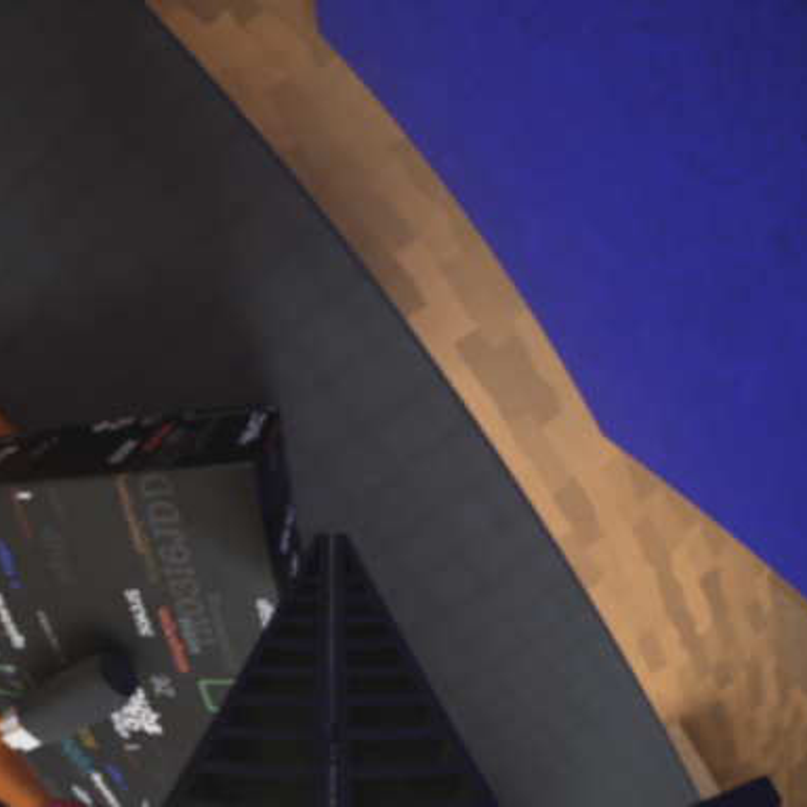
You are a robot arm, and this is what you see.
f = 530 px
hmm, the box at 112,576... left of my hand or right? Left.
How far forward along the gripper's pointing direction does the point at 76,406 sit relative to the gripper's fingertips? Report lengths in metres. About 0.039 m.
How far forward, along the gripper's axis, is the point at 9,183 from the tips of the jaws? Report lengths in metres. About 0.042 m.
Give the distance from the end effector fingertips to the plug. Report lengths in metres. About 0.075 m.
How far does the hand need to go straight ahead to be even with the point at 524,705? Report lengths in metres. About 0.032 m.
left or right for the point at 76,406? Left.
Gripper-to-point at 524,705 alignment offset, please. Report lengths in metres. Right 0.077 m, then down 0.102 m.
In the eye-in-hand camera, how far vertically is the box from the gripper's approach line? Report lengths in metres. Down 0.002 m.
